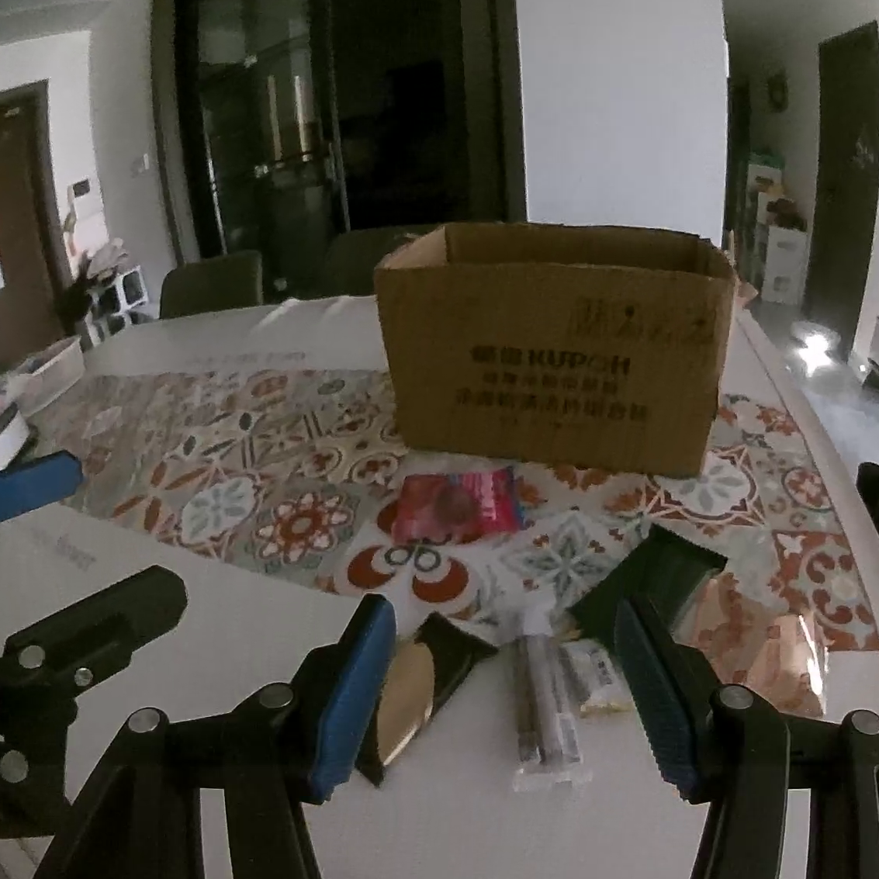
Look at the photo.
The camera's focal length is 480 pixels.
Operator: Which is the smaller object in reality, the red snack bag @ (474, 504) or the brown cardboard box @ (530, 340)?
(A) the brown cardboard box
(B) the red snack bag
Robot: B
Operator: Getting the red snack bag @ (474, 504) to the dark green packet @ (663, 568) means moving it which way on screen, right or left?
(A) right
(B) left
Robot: A
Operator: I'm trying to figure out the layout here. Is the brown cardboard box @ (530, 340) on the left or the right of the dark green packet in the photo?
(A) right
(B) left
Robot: B
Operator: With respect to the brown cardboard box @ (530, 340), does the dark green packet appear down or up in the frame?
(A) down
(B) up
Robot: A
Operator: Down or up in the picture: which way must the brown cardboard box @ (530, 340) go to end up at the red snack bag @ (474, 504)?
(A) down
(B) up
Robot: A
